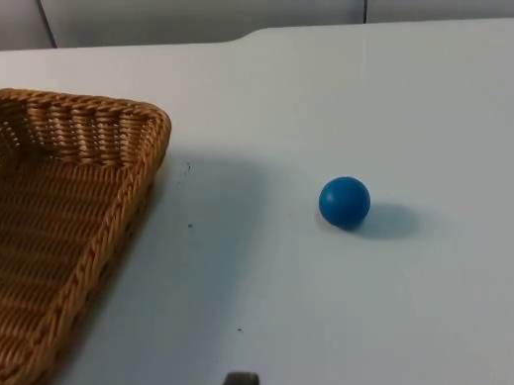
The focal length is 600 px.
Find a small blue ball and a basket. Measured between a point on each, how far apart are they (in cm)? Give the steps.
Small blue ball: pixel (345, 201), depth ≈ 50.7 cm
Basket: pixel (76, 113), depth ≈ 55.7 cm
Difference in the image plane ≈ 25.6 cm
Depth difference = 55.7 - 50.7 = 5.0 cm
Distance = √(difference in the image plane² + depth difference²) = √(25.6² + 5.0²) = 26.1 cm
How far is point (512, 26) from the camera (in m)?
0.746
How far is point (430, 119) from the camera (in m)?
0.634
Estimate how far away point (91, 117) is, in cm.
55.7
